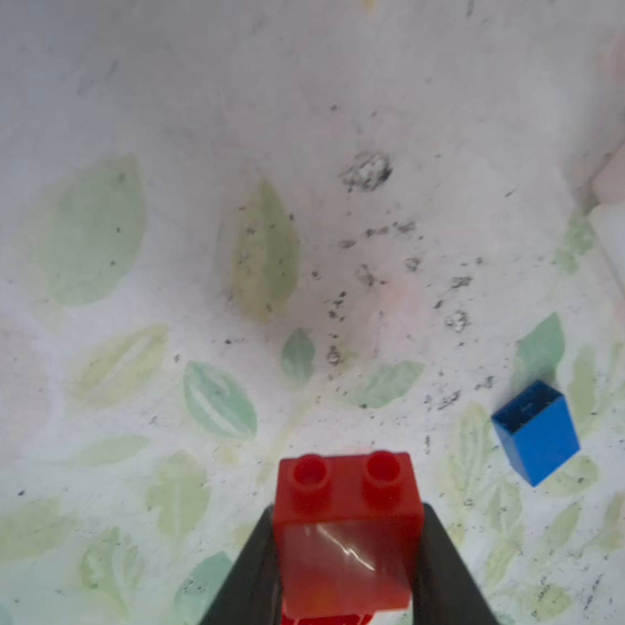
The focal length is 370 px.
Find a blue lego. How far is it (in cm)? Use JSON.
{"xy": [532, 422], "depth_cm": 16.6}
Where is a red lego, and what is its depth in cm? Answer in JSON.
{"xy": [349, 509], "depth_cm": 7.4}
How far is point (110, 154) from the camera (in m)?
0.102
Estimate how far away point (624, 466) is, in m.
0.225
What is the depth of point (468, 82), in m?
0.128
